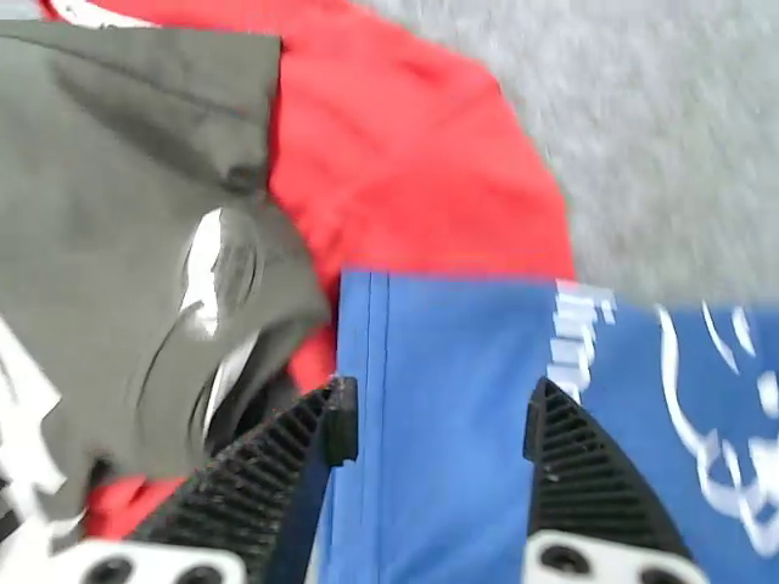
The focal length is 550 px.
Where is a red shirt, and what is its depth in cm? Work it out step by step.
Pixel: (413, 159)
Endpoints: (269, 189), (446, 50)
Apparent span = √((446 - 269)² + (189 - 50)²) = 225 px
True span ≈ 8.1 cm
Depth = focal length × true span / apparent span = 550 × 8.1 / 225 = 19.8 cm
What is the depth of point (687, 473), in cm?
20.2
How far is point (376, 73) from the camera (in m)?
0.20
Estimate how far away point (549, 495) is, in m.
0.09
